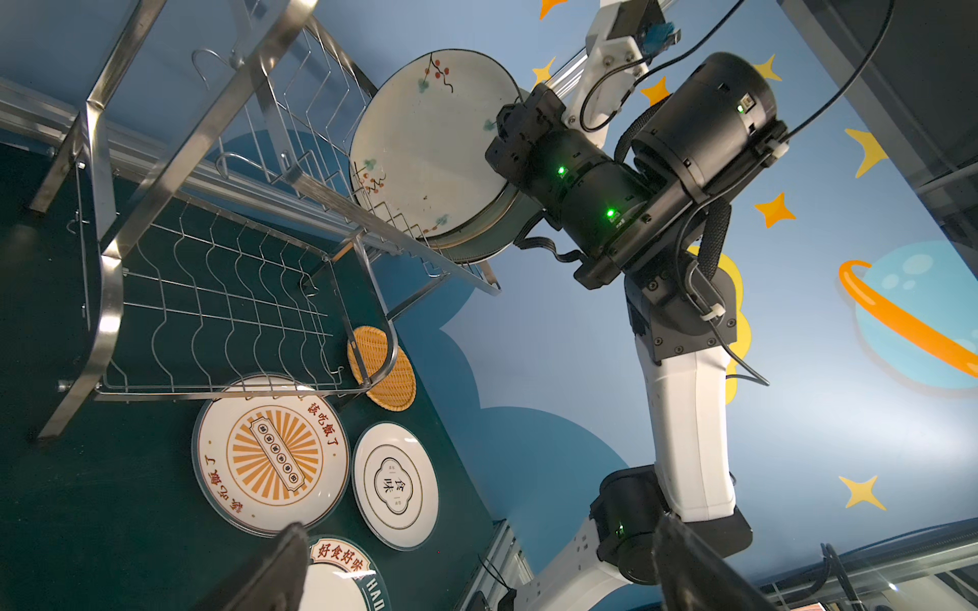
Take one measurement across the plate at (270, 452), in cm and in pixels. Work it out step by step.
True size ~ 18.4 cm
Opposite edges: (201, 489), (339, 421)
Apparent size = sqrt((339 - 201)**2 + (489 - 421)**2) = 154 px
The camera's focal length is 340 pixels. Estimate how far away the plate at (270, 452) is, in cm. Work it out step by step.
Depth = focal length * true size / apparent size = 340 * 18.4 / 154 = 40.6 cm
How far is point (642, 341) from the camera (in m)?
0.281
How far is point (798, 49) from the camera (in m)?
0.608
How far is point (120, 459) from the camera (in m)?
0.315
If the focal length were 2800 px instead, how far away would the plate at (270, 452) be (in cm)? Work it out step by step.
Depth = focal length * true size / apparent size = 2800 * 18.4 / 154 = 334.5 cm
